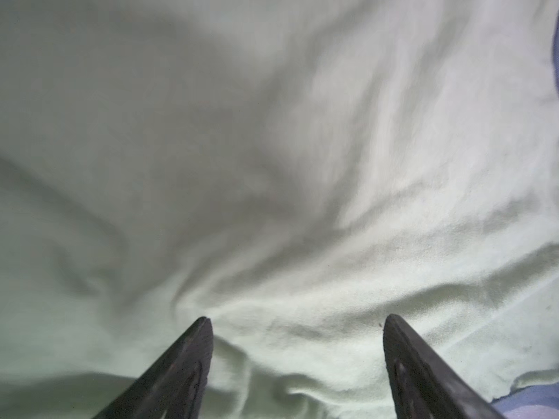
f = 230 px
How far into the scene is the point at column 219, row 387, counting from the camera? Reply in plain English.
Looking through the camera, the point at column 219, row 387 is about 15.1 centimeters away.
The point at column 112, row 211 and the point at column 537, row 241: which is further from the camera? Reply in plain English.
Between the point at column 112, row 211 and the point at column 537, row 241, the one lying at greater depth is the point at column 537, row 241.
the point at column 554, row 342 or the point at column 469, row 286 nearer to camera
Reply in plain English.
Between the point at column 469, row 286 and the point at column 554, row 342, the nearer to the camera turns out to be the point at column 469, row 286.
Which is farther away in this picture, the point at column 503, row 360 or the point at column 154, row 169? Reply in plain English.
Comparing the point at column 154, row 169 and the point at column 503, row 360, the more distant object is the point at column 503, row 360.
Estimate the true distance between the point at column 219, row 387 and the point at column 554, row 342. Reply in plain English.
The segment joining the point at column 219, row 387 and the point at column 554, row 342 has a length of 35.3 centimeters.
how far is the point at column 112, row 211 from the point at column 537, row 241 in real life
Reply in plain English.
Taking depth into account, the point at column 537, row 241 and the point at column 112, row 211 are 33.4 centimeters apart.
